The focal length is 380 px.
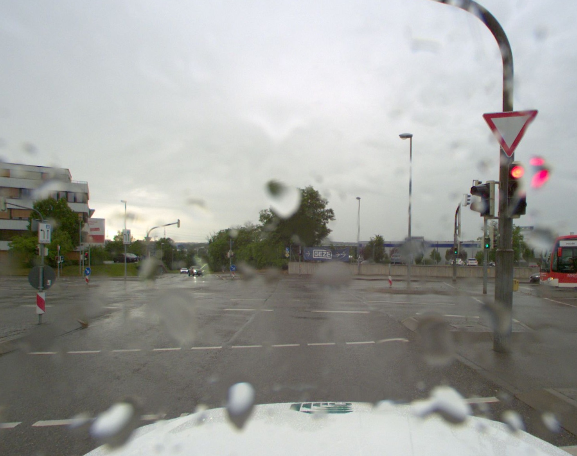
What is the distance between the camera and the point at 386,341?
6802mm

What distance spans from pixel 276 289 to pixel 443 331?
47.5ft

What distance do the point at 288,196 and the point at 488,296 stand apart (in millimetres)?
37975

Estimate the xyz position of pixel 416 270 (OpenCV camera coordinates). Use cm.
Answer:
(1198, 387, 3425)

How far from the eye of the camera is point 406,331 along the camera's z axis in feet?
25.2

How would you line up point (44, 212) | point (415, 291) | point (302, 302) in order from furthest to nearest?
point (44, 212) > point (415, 291) > point (302, 302)

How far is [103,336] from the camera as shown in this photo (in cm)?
824

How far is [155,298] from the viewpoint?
1741 cm

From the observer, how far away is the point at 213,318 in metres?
10.4

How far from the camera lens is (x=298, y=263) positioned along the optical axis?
46.0m

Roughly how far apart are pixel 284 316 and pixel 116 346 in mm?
4630

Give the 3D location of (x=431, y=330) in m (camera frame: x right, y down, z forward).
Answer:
(2.84, 1.99, 7.15)

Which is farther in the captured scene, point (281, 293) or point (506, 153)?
point (281, 293)

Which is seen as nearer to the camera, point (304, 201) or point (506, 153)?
point (506, 153)

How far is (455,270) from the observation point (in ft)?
98.3

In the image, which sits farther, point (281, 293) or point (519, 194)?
point (281, 293)

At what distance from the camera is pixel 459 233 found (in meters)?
29.8

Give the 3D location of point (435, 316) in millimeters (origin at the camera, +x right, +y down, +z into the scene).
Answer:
(4074, 2393, 9982)

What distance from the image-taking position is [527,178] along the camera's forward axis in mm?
6064

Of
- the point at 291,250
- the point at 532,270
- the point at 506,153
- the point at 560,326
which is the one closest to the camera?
the point at 506,153

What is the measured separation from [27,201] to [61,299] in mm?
63254

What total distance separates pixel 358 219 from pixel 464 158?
32.9m

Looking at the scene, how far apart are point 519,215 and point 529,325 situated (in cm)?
375
